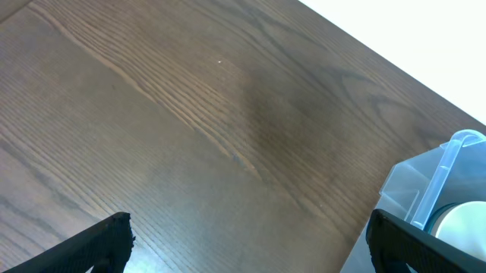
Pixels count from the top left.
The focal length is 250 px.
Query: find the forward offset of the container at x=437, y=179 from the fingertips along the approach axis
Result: 16.7 centimetres
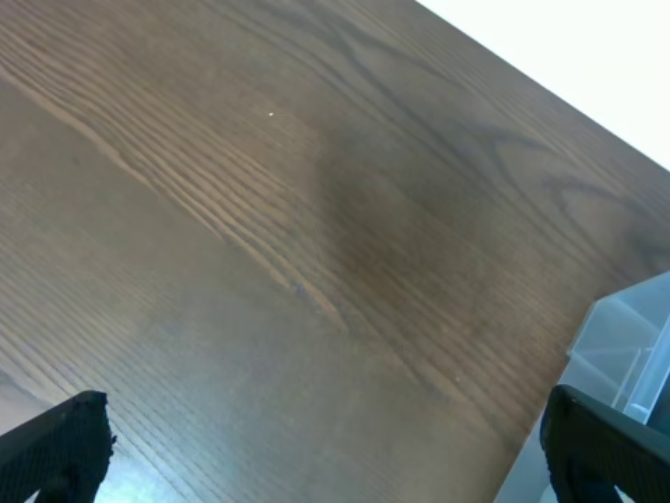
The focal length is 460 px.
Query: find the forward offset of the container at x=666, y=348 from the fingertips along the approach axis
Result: 16.2 centimetres
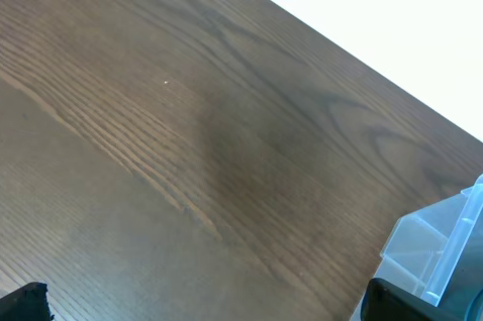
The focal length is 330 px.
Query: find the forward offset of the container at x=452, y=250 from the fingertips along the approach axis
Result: 15.7 centimetres
